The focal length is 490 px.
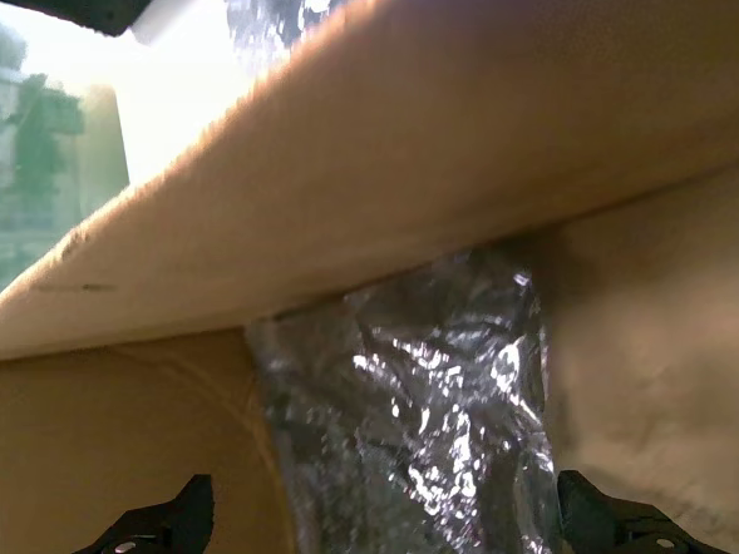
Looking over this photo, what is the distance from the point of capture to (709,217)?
0.521ft

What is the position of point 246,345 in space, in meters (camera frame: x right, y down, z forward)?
(-0.070, 0.039, 0.279)

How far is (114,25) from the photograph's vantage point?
0.406 metres

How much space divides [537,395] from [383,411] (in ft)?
0.238

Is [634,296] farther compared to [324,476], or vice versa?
[324,476]

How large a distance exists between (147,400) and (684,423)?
0.224 meters

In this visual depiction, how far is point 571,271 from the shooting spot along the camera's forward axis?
186 millimetres

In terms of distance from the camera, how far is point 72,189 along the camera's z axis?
40.6cm

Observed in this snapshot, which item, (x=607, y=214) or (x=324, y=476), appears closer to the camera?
(x=607, y=214)

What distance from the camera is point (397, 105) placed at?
0.063 metres

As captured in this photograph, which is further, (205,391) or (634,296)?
(205,391)

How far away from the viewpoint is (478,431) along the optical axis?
198mm

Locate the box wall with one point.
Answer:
[472,171]

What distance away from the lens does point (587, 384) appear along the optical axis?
185 millimetres

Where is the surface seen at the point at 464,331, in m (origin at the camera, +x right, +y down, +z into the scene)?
(0.039, 0.022, 0.200)

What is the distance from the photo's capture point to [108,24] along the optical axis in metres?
0.402

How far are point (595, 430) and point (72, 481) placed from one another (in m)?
0.210

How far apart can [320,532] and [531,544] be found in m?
0.116
